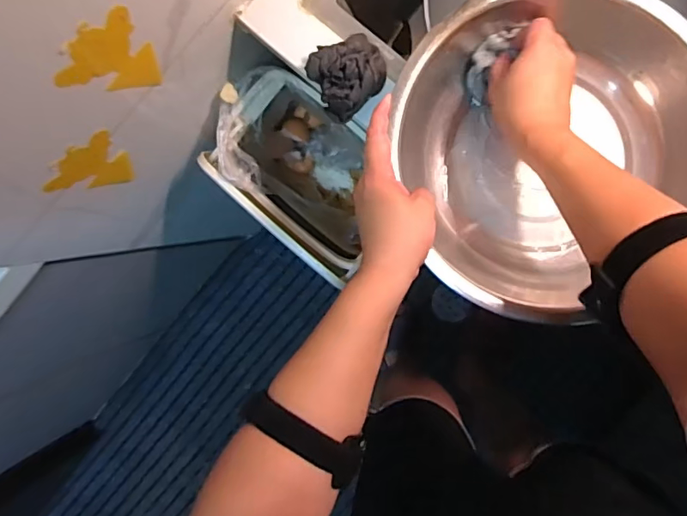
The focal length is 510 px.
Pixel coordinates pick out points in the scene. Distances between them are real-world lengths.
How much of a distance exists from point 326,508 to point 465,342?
906 mm

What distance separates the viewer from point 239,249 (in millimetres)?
1348

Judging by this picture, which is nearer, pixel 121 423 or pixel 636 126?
pixel 636 126

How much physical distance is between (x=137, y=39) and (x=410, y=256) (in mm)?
296

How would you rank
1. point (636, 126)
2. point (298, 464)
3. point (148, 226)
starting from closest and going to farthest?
point (298, 464)
point (636, 126)
point (148, 226)

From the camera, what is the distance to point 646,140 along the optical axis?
438mm

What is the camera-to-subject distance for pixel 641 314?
0.287 metres

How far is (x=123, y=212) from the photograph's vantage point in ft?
2.213

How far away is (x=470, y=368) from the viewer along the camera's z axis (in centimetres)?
121.5

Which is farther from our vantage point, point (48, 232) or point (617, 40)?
point (48, 232)

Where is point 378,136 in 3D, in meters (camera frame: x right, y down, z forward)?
(0.029, -0.098, 0.402)

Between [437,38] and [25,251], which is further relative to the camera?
[25,251]

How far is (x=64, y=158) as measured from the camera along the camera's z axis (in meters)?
0.483

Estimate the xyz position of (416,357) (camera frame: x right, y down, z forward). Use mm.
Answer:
(177, 232, 1225)

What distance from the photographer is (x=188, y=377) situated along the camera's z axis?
1405mm

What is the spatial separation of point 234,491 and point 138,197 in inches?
17.51

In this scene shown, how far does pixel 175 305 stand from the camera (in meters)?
1.354

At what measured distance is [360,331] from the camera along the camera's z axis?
371 millimetres

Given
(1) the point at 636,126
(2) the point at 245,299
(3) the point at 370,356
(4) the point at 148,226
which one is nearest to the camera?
(3) the point at 370,356

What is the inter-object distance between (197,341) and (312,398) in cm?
108.1

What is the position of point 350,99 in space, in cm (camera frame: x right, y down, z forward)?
(0.8, -15.3, 47.9)

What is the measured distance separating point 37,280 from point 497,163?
1.762 ft

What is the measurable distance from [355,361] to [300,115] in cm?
48.3
